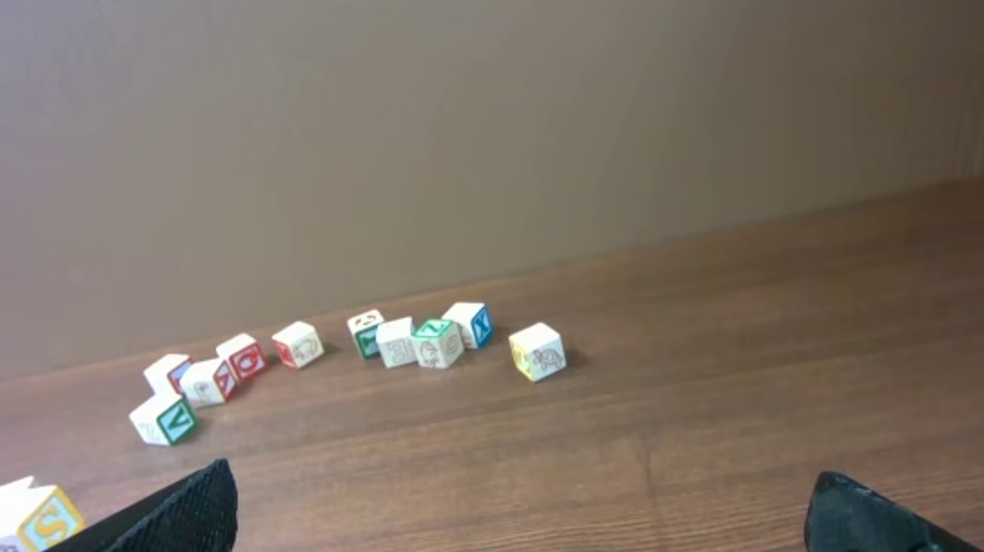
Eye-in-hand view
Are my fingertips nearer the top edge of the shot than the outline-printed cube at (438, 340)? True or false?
False.

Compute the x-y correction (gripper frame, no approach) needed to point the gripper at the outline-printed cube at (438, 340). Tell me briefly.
Shift 7.2 cm to the left and 17.3 cm down.

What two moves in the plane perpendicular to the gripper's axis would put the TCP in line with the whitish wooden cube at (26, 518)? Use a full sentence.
It's 24.1 cm to the left and 14.9 cm down in the gripper's frame.

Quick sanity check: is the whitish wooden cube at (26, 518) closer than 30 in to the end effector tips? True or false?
true

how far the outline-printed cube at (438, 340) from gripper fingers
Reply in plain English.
Straight-line range from the fingertips to the outline-printed cube at (438, 340): 39.7 cm.

